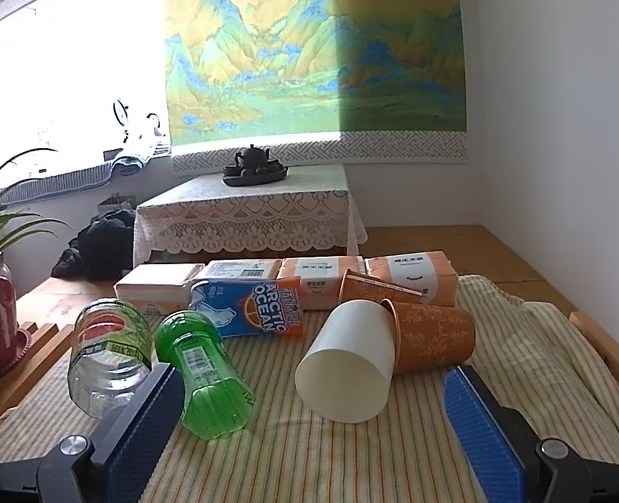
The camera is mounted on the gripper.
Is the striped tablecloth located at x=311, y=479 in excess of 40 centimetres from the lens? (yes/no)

no

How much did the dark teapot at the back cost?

The photo doesn't show a price for the teapot, so I can't tell.

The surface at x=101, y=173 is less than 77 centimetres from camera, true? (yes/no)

no

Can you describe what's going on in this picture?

Several items lie on a striped cloth in a bright room, including a clear container, a green bottle, paper cups, a blue packet and a row of wrapped packs. Behind them, a dark teapot sits on a tray on a table with a lace cloth, below a large landscape picture in gold, green and blue. Two gripper fingers reach in from the bottom corners.

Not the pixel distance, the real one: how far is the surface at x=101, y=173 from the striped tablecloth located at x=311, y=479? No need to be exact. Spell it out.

two hundred two centimetres

